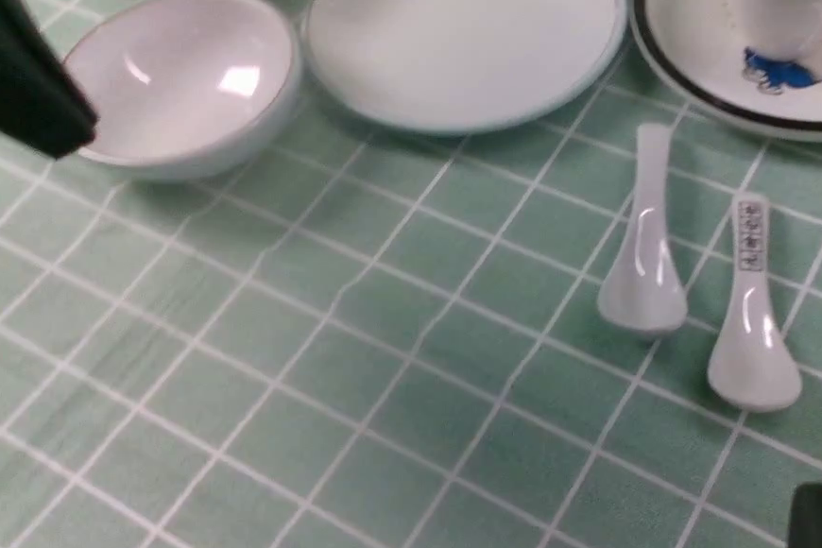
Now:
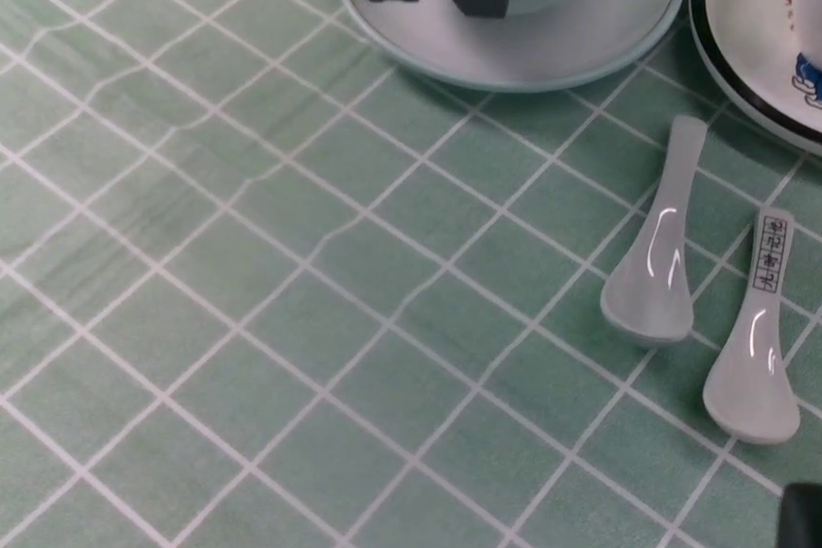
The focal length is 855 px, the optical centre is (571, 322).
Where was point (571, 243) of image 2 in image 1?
[564, 257]
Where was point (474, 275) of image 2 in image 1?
[480, 302]
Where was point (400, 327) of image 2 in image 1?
[420, 359]
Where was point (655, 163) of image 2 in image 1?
[629, 171]
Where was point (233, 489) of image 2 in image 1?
[293, 526]
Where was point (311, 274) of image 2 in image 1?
[332, 325]
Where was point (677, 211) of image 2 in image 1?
[655, 211]
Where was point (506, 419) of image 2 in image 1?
[530, 425]
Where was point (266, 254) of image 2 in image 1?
[290, 314]
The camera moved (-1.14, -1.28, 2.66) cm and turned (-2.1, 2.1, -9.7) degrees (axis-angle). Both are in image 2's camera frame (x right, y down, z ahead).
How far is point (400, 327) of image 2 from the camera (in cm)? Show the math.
In image 1: (420, 359)
Lens distortion: small
Without the rotation = (420, 359) rotated by (2.1, -2.1, 9.7) degrees = (386, 299)
Parallax in y = 299 - 327 = -28 px
Pixels from centre = 299 - 322 = -23 px
Depth = (focal length * move down - pixels from centre * move ahead) / parallax = (855 * (-1.28) - (-23) * 2.66) / (-28) = (-1094.4 - (-61.18)) / (-28) = -1033.22 / (-28) = 36.9 cm
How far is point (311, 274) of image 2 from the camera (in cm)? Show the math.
In image 1: (332, 325)
Lens distortion: small
Without the rotation = (332, 325) rotated by (2.1, -2.1, 9.7) degrees = (303, 250)
Parallax in y = 250 - 274 = -24 px
Pixels from centre = 250 - 322 = -72 px
Depth = (focal length * move down - pixels from centre * move ahead) / parallax = (855 * (-1.28) - (-72) * 2.66) / (-24) = (-1094.4 - (-191.52)) / (-24) = -902.88 / (-24) = 37.6 cm
